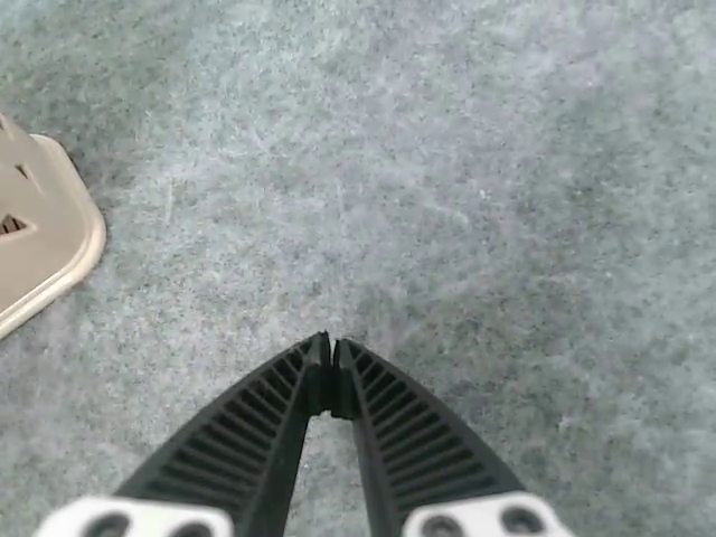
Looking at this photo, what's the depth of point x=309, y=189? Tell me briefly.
About 172 millimetres from the camera.
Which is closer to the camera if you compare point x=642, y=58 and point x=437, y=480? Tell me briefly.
I'd say point x=437, y=480.
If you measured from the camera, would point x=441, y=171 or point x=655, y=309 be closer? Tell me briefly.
Point x=655, y=309 is nearer.
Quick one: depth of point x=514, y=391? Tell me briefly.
I'd say 141 millimetres.
